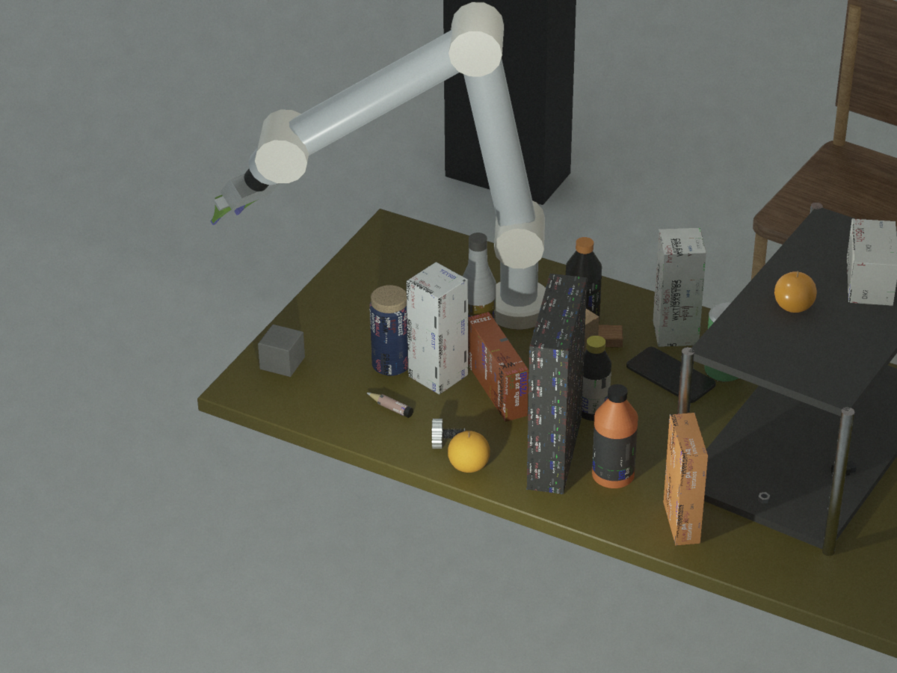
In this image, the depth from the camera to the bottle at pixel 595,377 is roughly 3.5 meters.
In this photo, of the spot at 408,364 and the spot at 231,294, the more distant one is the spot at 231,294.
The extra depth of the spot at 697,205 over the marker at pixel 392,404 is 2.1 meters.
